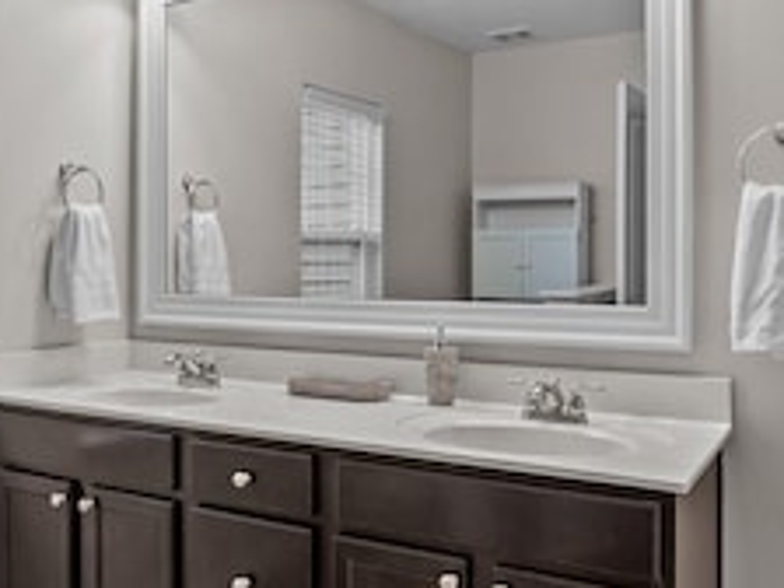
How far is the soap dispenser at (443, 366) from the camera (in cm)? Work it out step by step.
Opposite edges: (439, 326), (444, 407)
Real span ≈ 19.1 cm
Span in the image = √((444 − 439)² + (407 − 326)²) = 81 px
Focal length ≈ 950 px
Depth = focal length × real span / span in the image = 950 × 19.1 / 81 = 224.0 cm
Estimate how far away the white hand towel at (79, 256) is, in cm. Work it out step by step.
Opposite edges: (79, 201), (86, 324)
Real span ≈ 34.0 cm
Span in the image = √((86 − 79)² + (324 − 201)²) = 123 px
Depth = focal length × real span / span in the image = 950 × 34.0 / 123 = 262.6 cm
